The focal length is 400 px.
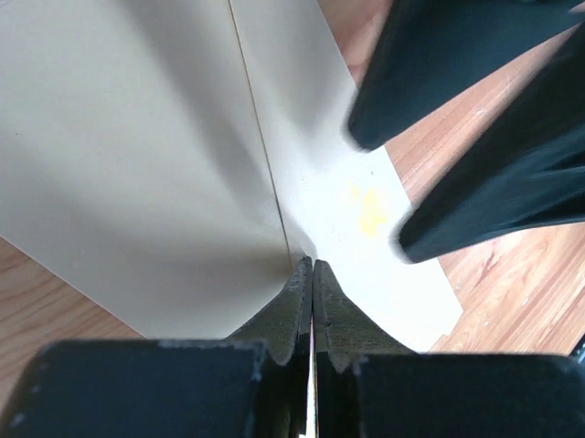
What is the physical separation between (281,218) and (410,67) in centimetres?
6.7

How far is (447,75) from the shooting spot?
104mm

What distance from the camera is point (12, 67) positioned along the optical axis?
0.306 ft

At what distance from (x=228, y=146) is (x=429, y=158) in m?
0.096

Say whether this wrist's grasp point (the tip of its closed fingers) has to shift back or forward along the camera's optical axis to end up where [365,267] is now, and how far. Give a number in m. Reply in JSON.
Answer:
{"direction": "forward", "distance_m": 0.023}

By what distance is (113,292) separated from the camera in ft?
0.392

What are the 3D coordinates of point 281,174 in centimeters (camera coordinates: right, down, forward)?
(-0.4, -1.5, 13.7)

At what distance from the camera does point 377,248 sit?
0.173m

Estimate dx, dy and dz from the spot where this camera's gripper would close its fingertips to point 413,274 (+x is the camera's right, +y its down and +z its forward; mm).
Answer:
(52, 9, 43)

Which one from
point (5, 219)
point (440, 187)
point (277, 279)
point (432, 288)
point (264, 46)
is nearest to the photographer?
point (440, 187)

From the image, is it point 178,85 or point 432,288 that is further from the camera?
point 432,288

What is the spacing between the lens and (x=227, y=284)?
13.9 cm

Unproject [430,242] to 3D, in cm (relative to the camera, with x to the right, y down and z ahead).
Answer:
(3.1, 0.5, 8.7)

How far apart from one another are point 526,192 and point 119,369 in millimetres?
77

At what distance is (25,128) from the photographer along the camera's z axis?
0.320 ft

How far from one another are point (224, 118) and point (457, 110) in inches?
4.38

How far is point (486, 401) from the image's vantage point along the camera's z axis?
0.030 metres

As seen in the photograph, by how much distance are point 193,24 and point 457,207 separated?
85mm

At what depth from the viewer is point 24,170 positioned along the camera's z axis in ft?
0.328

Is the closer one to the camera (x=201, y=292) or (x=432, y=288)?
(x=201, y=292)

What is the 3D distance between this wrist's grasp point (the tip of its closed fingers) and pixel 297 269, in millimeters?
20

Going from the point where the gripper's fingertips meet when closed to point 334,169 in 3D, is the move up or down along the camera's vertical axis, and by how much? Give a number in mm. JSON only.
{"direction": "up", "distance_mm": 38}

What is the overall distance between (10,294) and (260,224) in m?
0.072

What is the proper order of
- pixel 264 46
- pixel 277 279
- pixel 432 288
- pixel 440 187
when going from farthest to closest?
pixel 432 288
pixel 277 279
pixel 264 46
pixel 440 187

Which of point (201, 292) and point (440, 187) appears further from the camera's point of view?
point (201, 292)

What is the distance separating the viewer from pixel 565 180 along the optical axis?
3.01 inches

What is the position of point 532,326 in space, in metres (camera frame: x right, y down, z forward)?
(0.185, 0.083, 0.290)
